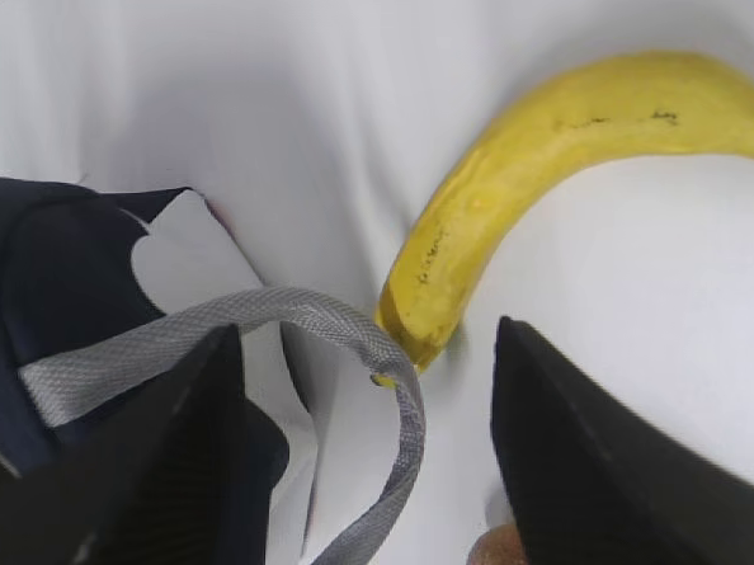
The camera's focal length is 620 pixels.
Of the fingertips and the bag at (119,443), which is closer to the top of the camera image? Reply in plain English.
The fingertips are closer to the top edge than the bag at (119,443).
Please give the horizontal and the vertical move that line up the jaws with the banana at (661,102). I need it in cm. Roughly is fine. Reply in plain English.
Lining the jaws up with the banana at (661,102) requires a translation of 10 cm to the right and 3 cm up.
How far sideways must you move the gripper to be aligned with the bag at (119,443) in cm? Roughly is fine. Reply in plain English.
With respect to the gripper tips, the lateral displacement of the bag at (119,443) is 3 cm to the left.
